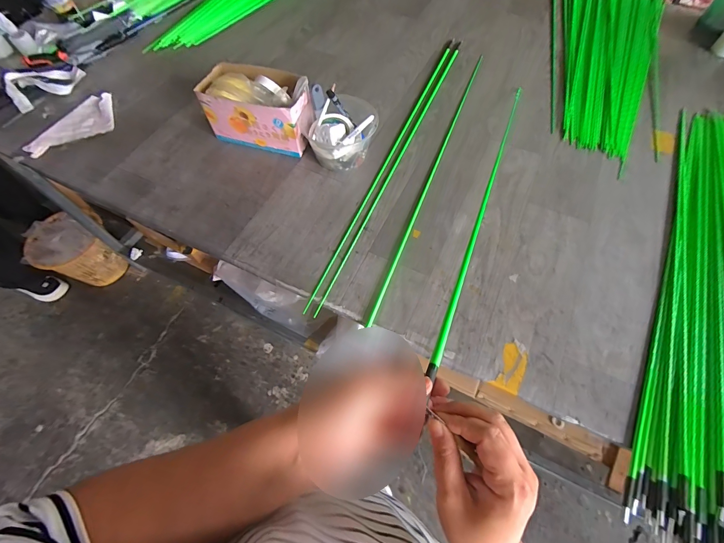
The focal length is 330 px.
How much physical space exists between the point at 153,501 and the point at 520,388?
494 millimetres

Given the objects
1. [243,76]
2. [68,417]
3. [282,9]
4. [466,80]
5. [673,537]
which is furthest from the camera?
[68,417]

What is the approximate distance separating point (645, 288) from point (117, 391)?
1.681 m

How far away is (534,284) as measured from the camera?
23.96 inches

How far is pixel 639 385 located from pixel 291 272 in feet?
1.983

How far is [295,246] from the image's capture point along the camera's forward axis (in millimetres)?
637

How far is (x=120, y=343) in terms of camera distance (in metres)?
1.395

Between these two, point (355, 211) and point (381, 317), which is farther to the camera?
point (355, 211)

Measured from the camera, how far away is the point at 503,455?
0.743 feet

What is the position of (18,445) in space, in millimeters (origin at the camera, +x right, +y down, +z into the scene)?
(-1243, 627, 1192)

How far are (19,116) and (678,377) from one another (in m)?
1.497

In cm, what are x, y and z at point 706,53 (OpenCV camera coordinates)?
(98.2, -62.2, 93.8)

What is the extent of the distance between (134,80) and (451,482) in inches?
46.02

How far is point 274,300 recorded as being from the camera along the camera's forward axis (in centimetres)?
125.5

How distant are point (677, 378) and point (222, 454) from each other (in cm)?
65.9

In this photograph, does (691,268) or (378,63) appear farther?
(378,63)

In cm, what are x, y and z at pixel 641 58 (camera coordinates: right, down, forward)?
(76.8, -58.6, 90.3)

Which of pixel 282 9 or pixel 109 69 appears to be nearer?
pixel 109 69

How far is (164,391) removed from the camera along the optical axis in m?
1.290

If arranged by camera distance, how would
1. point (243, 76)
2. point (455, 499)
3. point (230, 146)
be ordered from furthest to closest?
point (230, 146)
point (243, 76)
point (455, 499)

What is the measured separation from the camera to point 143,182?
2.337ft

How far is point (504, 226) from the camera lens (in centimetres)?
66.8

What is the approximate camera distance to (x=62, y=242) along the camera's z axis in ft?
4.413
